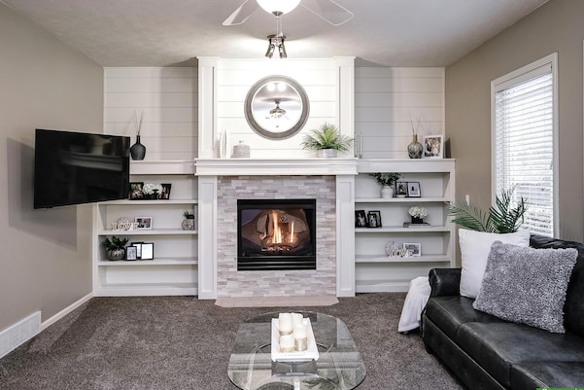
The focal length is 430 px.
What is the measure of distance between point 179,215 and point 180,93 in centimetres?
143

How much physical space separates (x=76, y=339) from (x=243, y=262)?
1.83 metres

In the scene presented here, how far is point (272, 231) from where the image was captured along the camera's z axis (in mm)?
4889

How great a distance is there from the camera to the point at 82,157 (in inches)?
149

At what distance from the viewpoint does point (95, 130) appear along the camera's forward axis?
4814mm

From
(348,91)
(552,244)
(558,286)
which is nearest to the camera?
(558,286)

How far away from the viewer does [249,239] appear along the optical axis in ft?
15.9

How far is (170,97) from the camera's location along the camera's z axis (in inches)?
199

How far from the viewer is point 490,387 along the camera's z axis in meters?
2.17

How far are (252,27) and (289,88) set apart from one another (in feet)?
3.44

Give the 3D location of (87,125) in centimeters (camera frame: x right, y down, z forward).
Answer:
(-219, -74, 462)

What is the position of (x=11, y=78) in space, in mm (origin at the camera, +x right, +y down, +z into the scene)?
(-2175, -903, 3341)

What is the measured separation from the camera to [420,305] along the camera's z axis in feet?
11.3

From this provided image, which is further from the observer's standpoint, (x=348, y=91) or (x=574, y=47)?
(x=348, y=91)

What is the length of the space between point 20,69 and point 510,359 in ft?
13.0

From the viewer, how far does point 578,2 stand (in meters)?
2.92

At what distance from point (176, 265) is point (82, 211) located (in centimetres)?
117

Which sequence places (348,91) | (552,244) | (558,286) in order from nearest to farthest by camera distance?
(558,286), (552,244), (348,91)

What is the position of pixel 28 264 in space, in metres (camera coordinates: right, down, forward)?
(-2.16, 0.57, 3.52)

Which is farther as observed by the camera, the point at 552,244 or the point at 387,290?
the point at 387,290

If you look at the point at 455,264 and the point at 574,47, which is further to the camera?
the point at 455,264

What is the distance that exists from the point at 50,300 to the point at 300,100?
10.4ft

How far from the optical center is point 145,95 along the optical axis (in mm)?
5048
